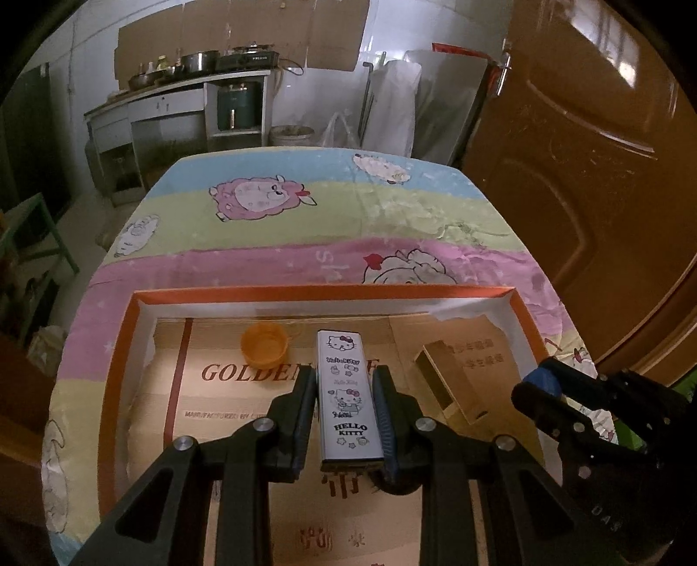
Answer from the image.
Q: Which is at a greater distance from the camera, point <404, 267> or point <457, 466>?
A: Point <404, 267>
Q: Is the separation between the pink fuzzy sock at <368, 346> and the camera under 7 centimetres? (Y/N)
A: There isn't a pink fuzzy sock in this view.
Q: Given 40 centimetres, is the striped cartoon sheet at <270, 227> nearer the camera than that? (Y/N)
A: Y
Q: Depth comparison between the box tray at <323, 293> and point <316, 197>: which is farther?
A: Point <316, 197>
Q: How far is point <363, 112> away from point <293, 243>? Roughly is fine.
A: 172 centimetres
